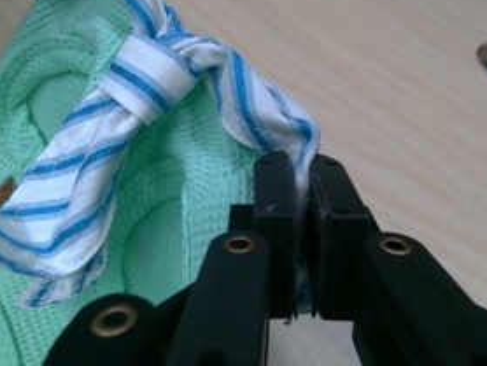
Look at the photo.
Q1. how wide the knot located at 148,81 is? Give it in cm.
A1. 1.7

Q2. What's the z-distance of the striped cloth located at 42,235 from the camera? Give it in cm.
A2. 8.9

